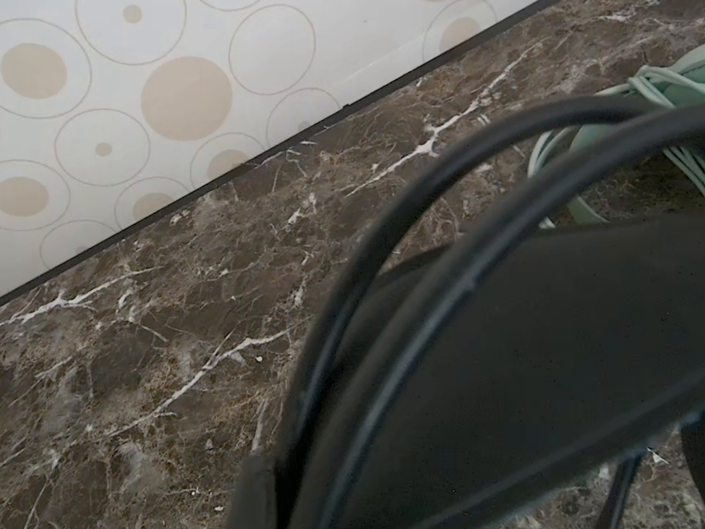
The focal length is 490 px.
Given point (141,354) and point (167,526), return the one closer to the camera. point (167,526)
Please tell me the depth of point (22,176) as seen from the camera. about 50.0 centimeters
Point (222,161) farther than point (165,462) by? about 15.4 centimeters
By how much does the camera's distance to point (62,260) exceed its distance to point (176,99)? about 9.4 centimeters
